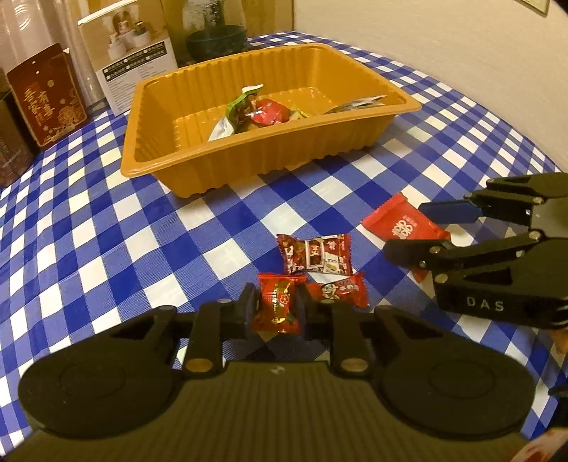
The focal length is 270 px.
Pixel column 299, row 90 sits 35.6 cm from the camera.
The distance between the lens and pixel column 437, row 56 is 37.3 cm.
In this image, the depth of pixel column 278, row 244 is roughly 19.7 cm.
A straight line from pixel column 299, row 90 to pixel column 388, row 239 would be 27.3 cm long.
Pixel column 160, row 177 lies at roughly 19.7 cm from the camera.
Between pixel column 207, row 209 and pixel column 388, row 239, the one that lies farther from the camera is pixel column 207, row 209.
